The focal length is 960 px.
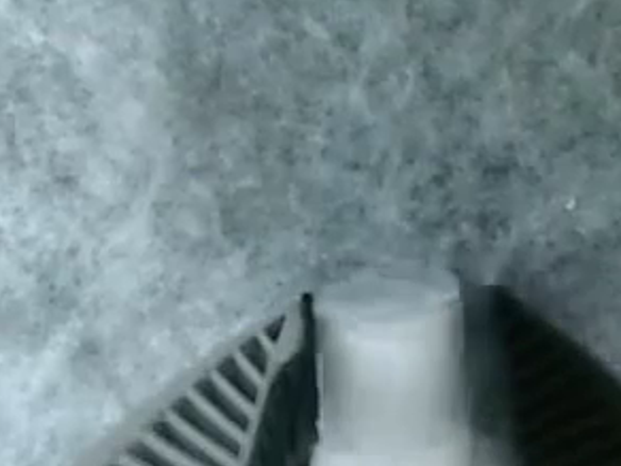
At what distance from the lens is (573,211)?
0.415 feet

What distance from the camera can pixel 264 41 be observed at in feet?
0.42

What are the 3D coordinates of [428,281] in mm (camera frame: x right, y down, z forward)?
(16, 7, 129)

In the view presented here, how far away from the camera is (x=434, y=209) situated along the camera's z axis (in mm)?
129

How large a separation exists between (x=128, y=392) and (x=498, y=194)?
59 millimetres

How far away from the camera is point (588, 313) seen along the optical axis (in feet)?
0.42

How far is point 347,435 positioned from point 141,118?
0.165ft

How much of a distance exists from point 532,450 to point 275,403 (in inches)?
1.20

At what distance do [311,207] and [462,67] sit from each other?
0.091 ft

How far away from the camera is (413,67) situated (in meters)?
0.13

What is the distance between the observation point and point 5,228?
13.8cm

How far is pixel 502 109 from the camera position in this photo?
0.412 ft

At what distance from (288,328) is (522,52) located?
0.155ft

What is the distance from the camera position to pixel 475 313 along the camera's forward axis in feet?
0.43

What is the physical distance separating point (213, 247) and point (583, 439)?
0.06 metres

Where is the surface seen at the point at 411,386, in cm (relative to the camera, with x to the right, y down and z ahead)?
(1.3, 1.9, 12.1)

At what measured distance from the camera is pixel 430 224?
130 millimetres

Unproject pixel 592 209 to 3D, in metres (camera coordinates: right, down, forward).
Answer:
(0.038, -0.003, 0.126)
